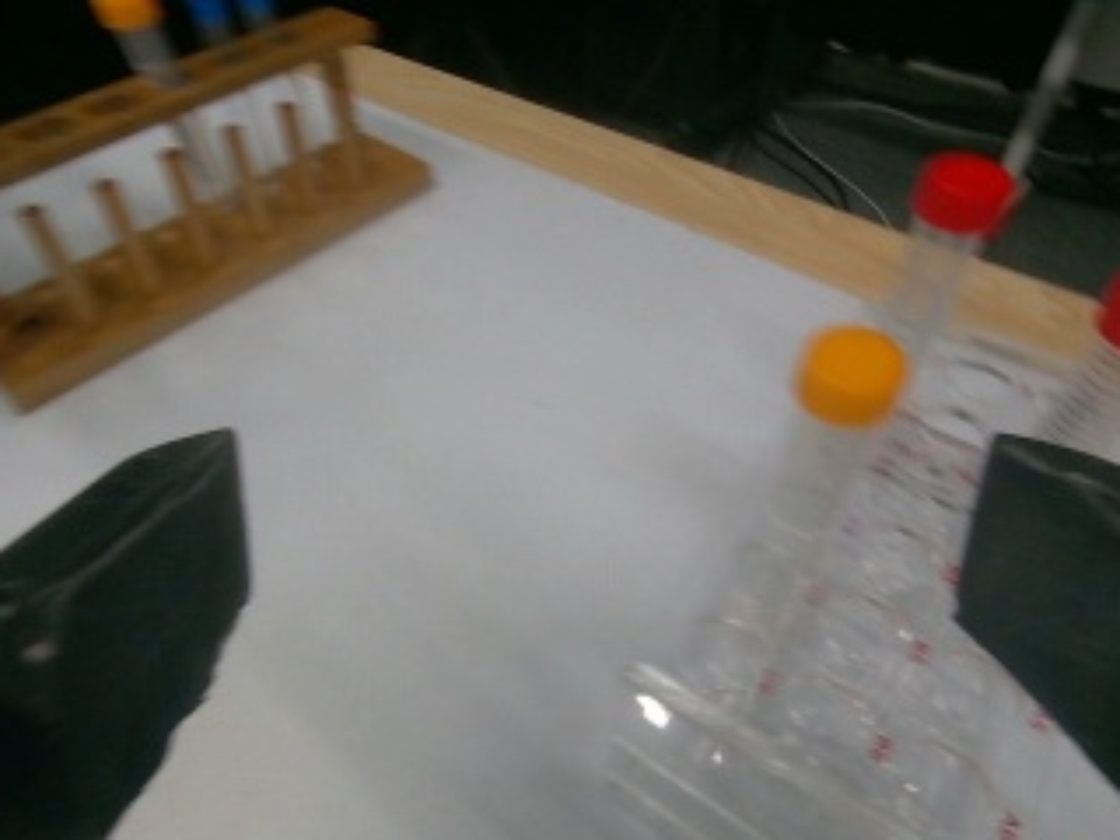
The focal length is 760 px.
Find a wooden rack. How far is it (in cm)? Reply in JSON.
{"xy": [54, 330], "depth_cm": 33.8}
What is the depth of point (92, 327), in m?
0.339
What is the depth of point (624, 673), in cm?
23.7
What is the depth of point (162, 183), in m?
0.448
